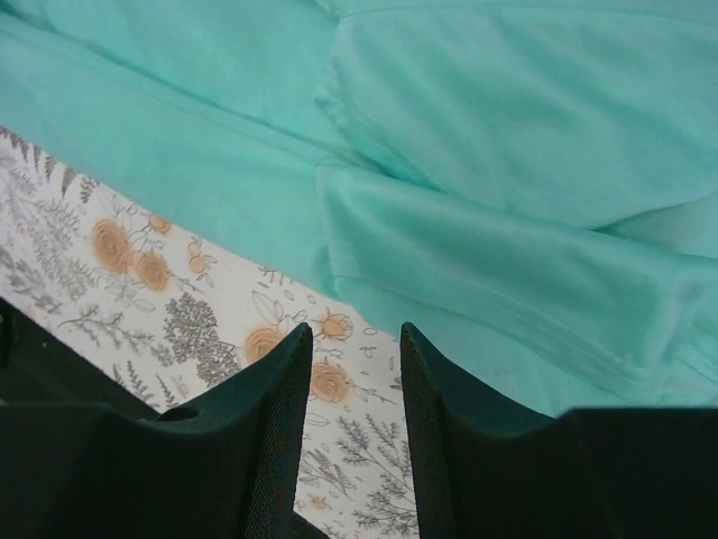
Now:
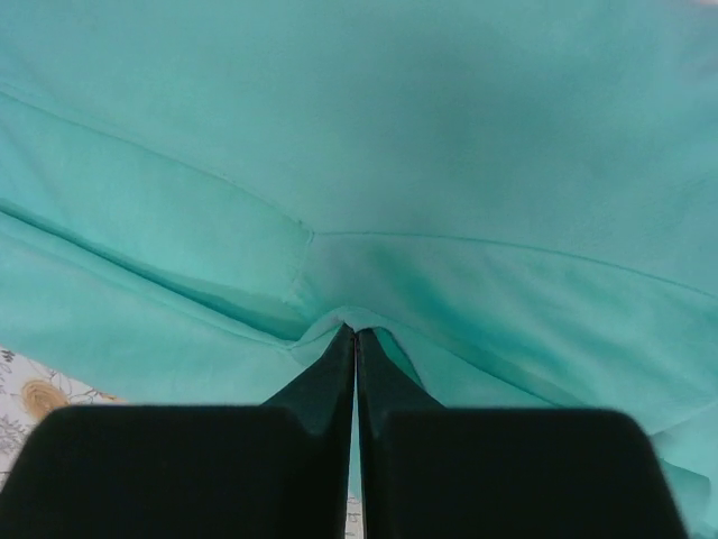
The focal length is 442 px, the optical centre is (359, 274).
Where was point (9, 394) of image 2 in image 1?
[82, 237]
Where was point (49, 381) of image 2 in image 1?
[115, 219]
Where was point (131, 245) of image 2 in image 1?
[189, 63]
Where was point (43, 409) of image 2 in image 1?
[107, 251]
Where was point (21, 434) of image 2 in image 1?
[88, 278]
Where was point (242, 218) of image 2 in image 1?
[283, 19]
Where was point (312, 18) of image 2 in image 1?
out of view
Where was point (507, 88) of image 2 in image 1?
out of view
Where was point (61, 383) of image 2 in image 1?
[123, 220]
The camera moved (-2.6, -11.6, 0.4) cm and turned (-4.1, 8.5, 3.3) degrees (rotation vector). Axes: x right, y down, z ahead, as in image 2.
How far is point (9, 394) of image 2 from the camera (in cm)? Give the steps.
Same point in image 1: (82, 237)
Lens distortion: small
With the camera's turn undone = (82, 237) rotated by (4.1, -8.5, -3.3) degrees = (-25, 219)
Shift in y = 219 - 394 = -175 px
Pixels from centre = 219 - 274 = -55 px
Depth = (focal length * move down - pixels from centre * move ahead) / shift = (442 * (-11.6) - (-55) * 0.4) / (-175) = (-5127.2 - (-22)) / (-175) = -5105.2 / (-175) = 29.2 cm
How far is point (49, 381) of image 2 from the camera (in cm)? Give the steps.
Same point in image 1: (115, 219)
Lens distortion: small
With the camera's turn undone = (115, 219) rotated by (4.1, -8.5, -3.3) degrees = (13, 197)
Shift in y = 197 - 381 = -184 px
Pixels from centre = 197 - 274 = -77 px
Depth = (focal length * move down - pixels from centre * move ahead) / shift = (442 * (-11.6) - (-77) * 0.4) / (-184) = (-5127.2 - (-30.8)) / (-184) = -5096.4 / (-184) = 27.7 cm
